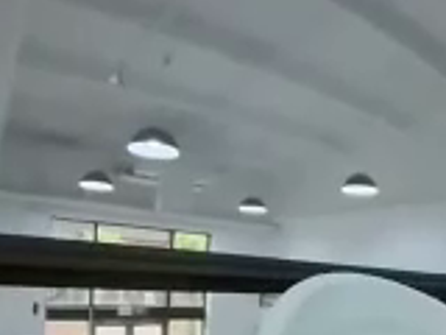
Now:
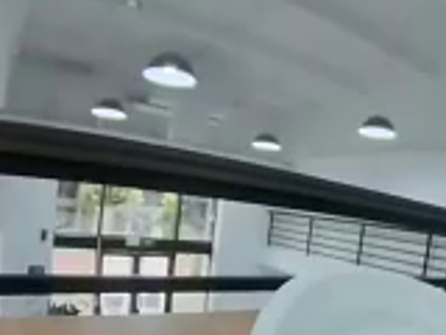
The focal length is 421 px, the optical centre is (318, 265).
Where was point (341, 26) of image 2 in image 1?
[317, 90]
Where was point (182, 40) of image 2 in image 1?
[164, 112]
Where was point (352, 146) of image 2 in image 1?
[336, 205]
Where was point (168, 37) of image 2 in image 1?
[151, 110]
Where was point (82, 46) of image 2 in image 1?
[67, 120]
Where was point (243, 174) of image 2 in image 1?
[224, 265]
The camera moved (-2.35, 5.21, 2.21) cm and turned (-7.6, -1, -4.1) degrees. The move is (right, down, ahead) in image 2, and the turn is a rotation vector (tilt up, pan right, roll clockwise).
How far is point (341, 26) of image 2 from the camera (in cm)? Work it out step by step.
Same point in image 1: (317, 90)
Lens distortion: too large to triangulate
Depth by eye: about 484.9 cm
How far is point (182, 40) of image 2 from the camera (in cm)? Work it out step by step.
Same point in image 1: (164, 112)
Lens distortion: too large to triangulate
Depth by eye: about 532.8 cm
